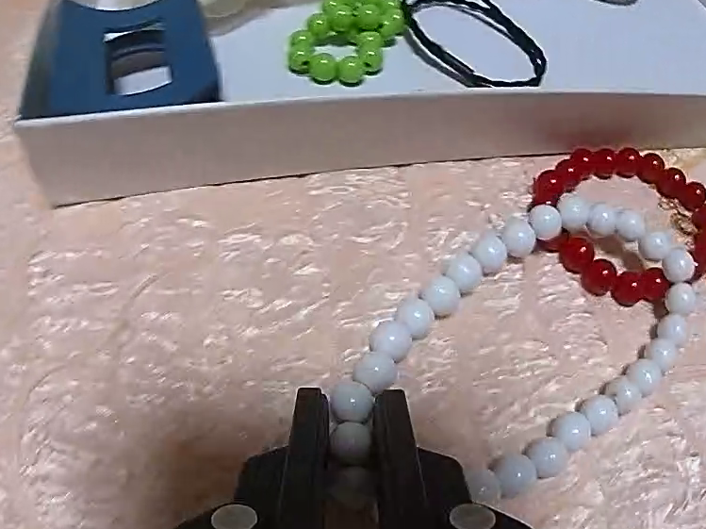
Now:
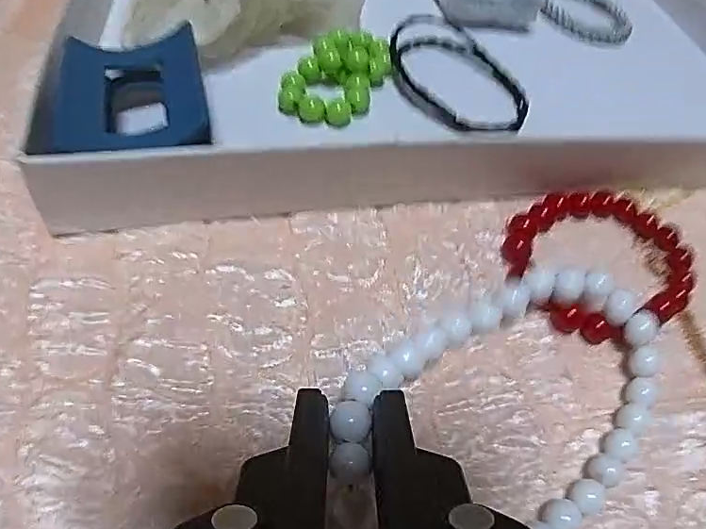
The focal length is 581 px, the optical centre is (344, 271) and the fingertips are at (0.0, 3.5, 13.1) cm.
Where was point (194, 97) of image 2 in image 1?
[200, 55]
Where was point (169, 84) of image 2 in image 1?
[172, 43]
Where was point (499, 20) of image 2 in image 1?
out of view
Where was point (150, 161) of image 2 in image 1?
[155, 120]
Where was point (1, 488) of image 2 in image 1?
[4, 479]
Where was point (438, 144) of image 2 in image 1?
[456, 97]
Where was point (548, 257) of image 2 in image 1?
[577, 216]
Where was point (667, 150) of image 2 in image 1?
[685, 108]
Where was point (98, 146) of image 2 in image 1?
[99, 107]
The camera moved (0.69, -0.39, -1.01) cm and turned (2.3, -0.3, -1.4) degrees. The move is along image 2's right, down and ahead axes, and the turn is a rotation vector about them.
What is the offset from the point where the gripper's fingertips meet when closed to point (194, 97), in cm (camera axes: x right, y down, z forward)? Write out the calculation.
Match in image 1: (200, 55)
Lens distortion: too large to triangulate
Estimated depth ~ 16.9 cm
Right of the camera ~ -4.6 cm
Down from the camera ~ -5.4 cm
Offset = (right, down, depth) - fingertips = (-4.6, -5.4, 16.9) - (0.0, 3.5, 13.1) = (-4.6, -8.9, 3.8) cm
Between the fingers? no
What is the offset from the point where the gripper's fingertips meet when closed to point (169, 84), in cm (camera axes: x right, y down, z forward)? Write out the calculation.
Match in image 1: (172, 43)
Lens distortion: too large to triangulate
Estimated depth ~ 17.6 cm
Right of the camera ~ -5.7 cm
Down from the camera ~ -6.1 cm
Offset = (right, down, depth) - fingertips = (-5.7, -6.1, 17.6) - (0.0, 3.5, 13.1) = (-5.7, -9.6, 4.5) cm
Between the fingers? no
